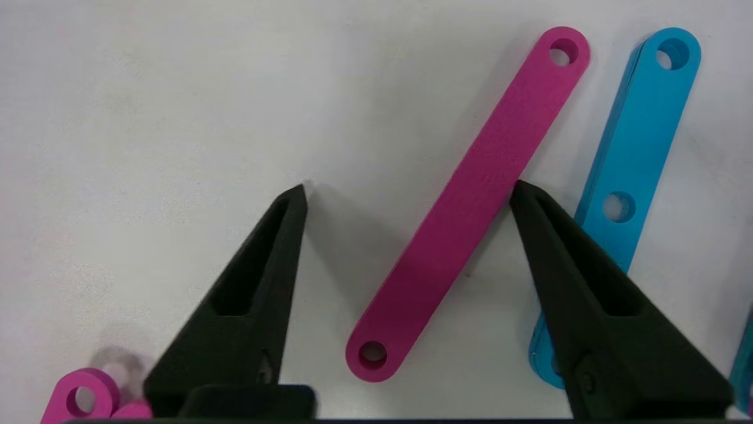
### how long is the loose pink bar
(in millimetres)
128

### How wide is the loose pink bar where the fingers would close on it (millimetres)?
18

